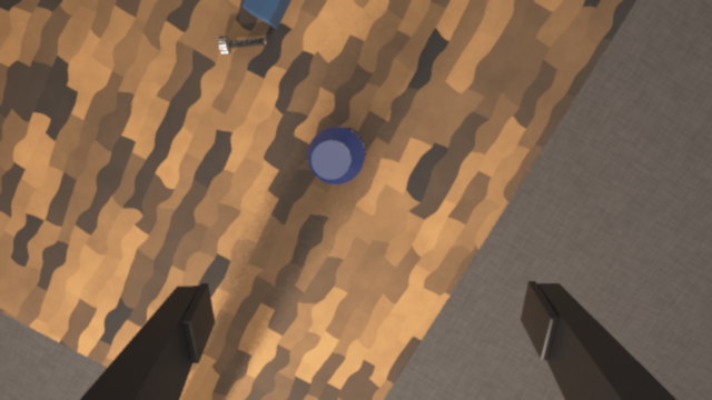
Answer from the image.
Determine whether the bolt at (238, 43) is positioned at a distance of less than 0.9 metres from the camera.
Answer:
Yes
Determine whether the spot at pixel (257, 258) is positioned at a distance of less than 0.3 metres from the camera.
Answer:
No
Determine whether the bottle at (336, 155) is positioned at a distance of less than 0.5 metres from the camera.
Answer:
Yes
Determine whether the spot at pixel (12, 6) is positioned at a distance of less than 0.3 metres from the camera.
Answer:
No
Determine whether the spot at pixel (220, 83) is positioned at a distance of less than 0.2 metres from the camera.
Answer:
No
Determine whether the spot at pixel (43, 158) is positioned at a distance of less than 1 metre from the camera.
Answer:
Yes
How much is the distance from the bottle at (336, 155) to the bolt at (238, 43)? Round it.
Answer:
Around 0.21 metres, point to point.
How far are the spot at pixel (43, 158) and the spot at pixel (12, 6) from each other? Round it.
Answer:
Around 0.17 metres.
